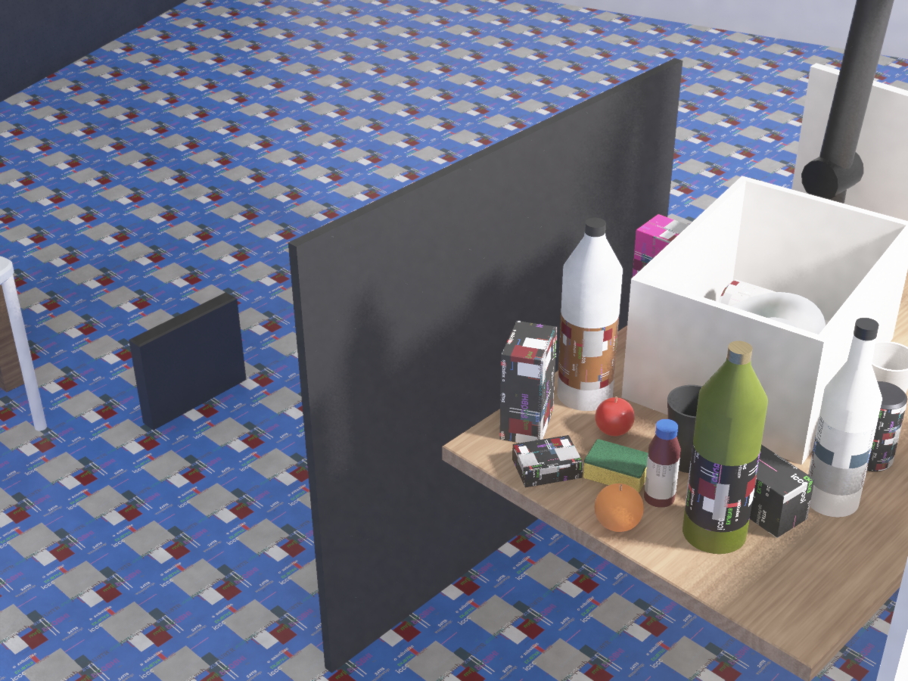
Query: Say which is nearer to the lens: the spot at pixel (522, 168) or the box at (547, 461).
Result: the box at (547, 461)
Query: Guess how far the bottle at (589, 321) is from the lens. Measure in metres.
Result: 1.99 meters
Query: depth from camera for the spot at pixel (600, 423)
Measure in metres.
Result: 2.01 meters
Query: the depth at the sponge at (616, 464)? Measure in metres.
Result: 1.92 meters
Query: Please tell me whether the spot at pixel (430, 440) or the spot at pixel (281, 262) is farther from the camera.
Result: the spot at pixel (281, 262)
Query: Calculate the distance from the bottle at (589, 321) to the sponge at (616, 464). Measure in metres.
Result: 0.22 meters
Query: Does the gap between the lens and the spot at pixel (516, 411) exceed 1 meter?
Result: yes
